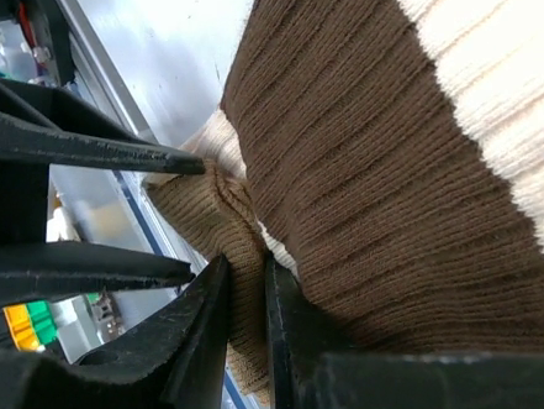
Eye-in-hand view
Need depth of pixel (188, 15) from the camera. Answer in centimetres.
14.7 cm
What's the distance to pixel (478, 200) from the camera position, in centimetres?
7.0 cm
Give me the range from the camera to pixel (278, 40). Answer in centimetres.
9.5 cm
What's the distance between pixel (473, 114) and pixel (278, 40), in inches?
1.7 in
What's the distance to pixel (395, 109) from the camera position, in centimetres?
7.6 cm
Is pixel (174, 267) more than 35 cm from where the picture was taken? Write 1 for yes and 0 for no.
0
